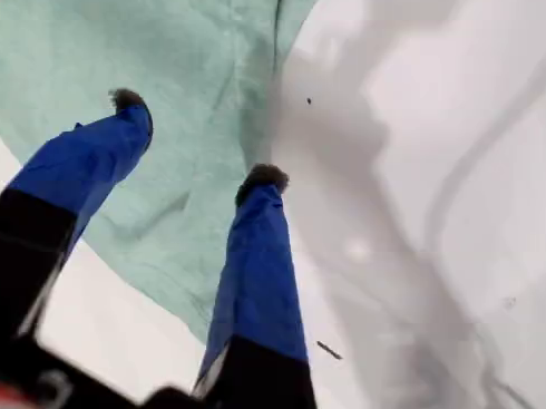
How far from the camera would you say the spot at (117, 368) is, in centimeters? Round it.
39 centimeters
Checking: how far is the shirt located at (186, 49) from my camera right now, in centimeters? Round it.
30 centimeters
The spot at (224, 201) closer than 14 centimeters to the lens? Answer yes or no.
No
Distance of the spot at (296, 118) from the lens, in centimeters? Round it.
29 centimeters
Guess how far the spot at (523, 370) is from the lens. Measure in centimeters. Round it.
27 centimeters
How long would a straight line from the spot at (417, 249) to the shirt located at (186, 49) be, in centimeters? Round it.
16 centimeters
